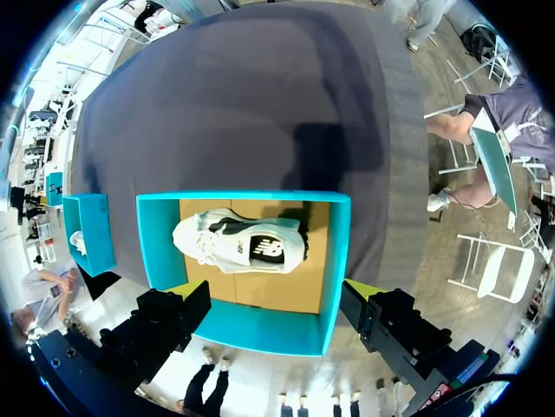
Next, the distance between pixel 253,261 and pixel 120,226. Give it in cm. Answer in JSON.
=> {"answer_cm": 54.4}
Need to know the nearer one: pixel 222,332 or pixel 177,185. Answer in JSON.
=> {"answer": "pixel 222,332"}
Give me the depth of pixel 414,261. Give it in cm. Answer in JSON.
=> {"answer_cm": 34.3}
